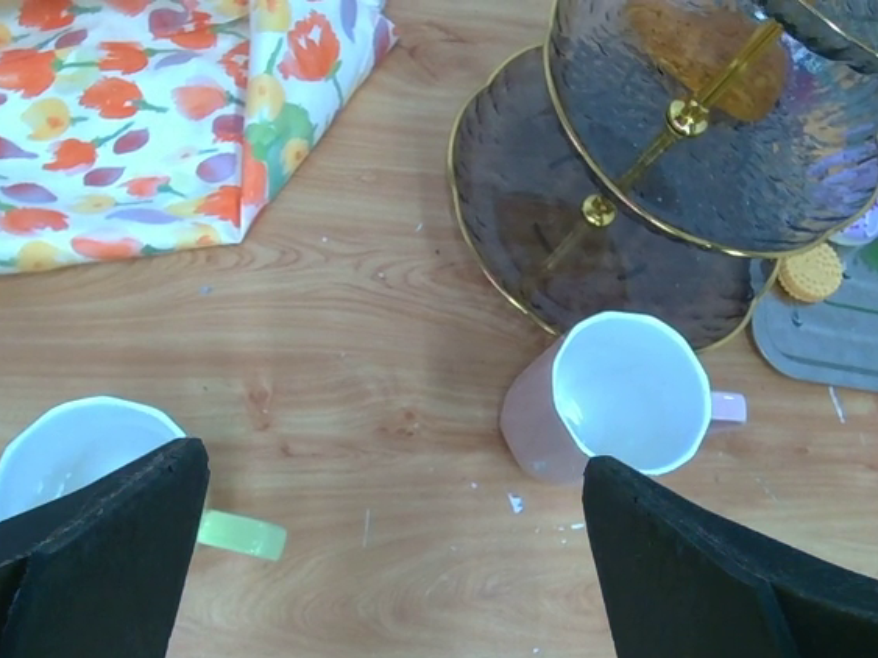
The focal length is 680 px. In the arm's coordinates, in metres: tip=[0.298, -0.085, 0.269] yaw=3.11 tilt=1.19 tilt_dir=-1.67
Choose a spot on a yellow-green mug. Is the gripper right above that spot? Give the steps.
Yellow-green mug: pixel (75, 452)
Going straight down, the gripper lands at: (322, 547)
Offset right in the picture: about -0.122 m
Offset up in the picture: about 0.033 m
Picture right, in the arm's axes = (cos(yaw), sin(yaw)) = (cos(3.11), sin(3.11)) = (-1.000, 0.032)
Picture up, in the arm's axes = (-sin(yaw), cos(yaw)) = (-0.032, -1.000)
Move = offset right * picture right + offset up * picture up = -0.122 * (-1.000, 0.032) + 0.033 * (-0.032, -1.000) = (0.121, -0.037) m
Target = tip + move = (0.298, -0.085) + (0.121, -0.037) = (0.419, -0.122) m
Length of the move = sqrt(0.121^2 + (-0.037)^2) = 0.127 m
Lined up (within 0.02 m)? 0.127 >= 0.02, so no
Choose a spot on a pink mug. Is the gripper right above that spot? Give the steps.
Pink mug: pixel (629, 392)
Going straight down, the gripper lands at: (322, 547)
Offset right in the picture: about 0.159 m
Offset up in the picture: about 0.083 m
Picture right, in the arm's axes = (cos(yaw), sin(yaw)) = (cos(3.11), sin(3.11)) = (-1.000, 0.032)
Picture up, in the arm's axes = (-sin(yaw), cos(yaw)) = (-0.032, -1.000)
Move = offset right * picture right + offset up * picture up = 0.159 * (-1.000, 0.032) + 0.083 * (-0.032, -1.000) = (-0.162, -0.078) m
Target = tip + move = (0.298, -0.085) + (-0.162, -0.078) = (0.136, -0.163) m
Length of the move = sqrt((-0.162)^2 + (-0.078)^2) = 0.180 m
Lined up (within 0.02 m)? 0.180 >= 0.02, so no
